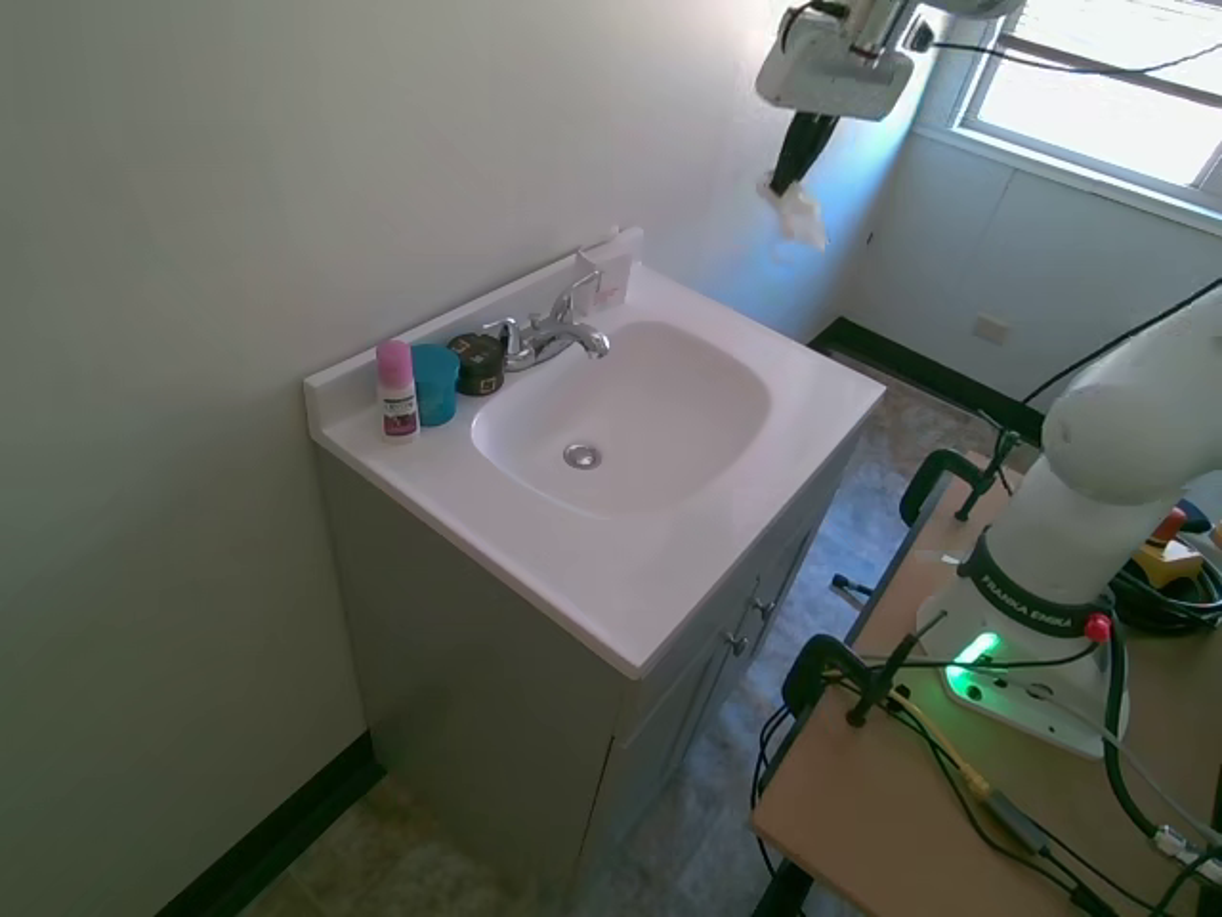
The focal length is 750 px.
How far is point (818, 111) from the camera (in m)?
0.80
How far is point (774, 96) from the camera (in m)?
0.75
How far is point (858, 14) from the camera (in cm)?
72.4
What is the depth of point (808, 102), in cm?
77.6
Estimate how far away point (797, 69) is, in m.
0.74
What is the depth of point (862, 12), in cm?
72.1
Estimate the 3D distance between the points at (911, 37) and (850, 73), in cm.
6.5
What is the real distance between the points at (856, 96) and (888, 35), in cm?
7.8
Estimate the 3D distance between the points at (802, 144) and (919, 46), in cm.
14.5
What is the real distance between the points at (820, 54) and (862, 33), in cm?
4.2
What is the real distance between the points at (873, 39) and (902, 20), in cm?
3.0
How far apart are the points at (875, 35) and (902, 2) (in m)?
0.03
